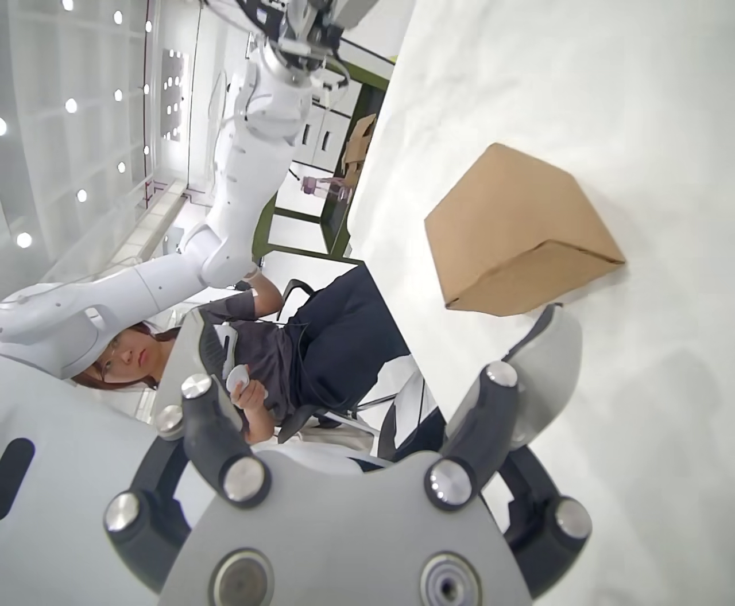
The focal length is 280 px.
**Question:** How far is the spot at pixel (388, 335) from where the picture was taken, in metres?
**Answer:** It's about 0.72 meters away.

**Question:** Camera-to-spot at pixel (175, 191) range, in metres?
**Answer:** Its depth is about 5.92 meters.

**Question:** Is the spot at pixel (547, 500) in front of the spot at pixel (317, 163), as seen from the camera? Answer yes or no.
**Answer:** yes

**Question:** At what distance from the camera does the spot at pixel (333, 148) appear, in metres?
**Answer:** The camera is 1.72 meters from the spot at pixel (333, 148).

